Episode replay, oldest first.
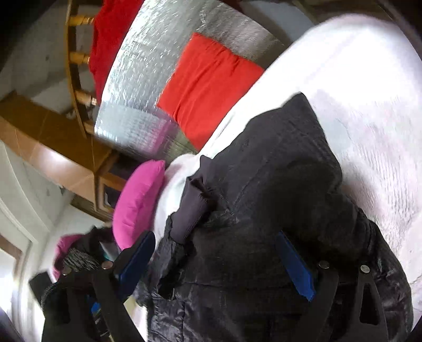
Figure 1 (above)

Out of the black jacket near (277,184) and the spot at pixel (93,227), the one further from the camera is the spot at pixel (93,227).
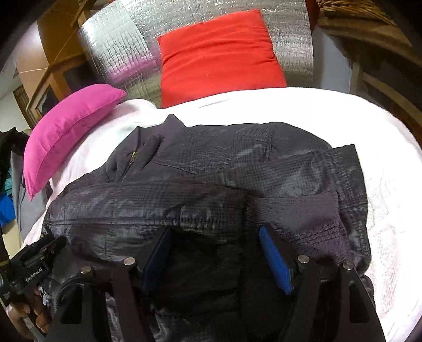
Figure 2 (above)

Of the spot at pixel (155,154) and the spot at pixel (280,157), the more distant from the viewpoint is the spot at pixel (155,154).
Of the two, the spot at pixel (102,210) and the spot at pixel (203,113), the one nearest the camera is the spot at pixel (102,210).
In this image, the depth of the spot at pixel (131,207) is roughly 4.6 inches.
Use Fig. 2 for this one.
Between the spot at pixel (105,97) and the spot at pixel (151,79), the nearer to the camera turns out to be the spot at pixel (105,97).
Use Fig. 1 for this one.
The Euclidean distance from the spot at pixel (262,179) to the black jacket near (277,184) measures 0.9 inches.
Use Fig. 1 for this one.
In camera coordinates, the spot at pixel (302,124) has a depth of 5.0 inches.
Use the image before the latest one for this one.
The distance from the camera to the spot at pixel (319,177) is 3.9 inches.
